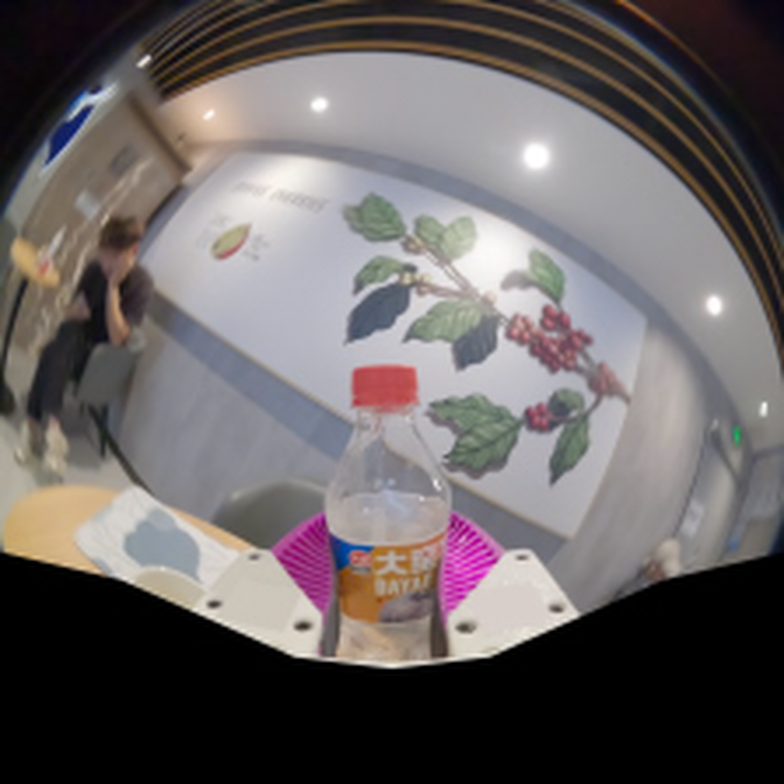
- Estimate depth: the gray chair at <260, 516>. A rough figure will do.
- 33 inches
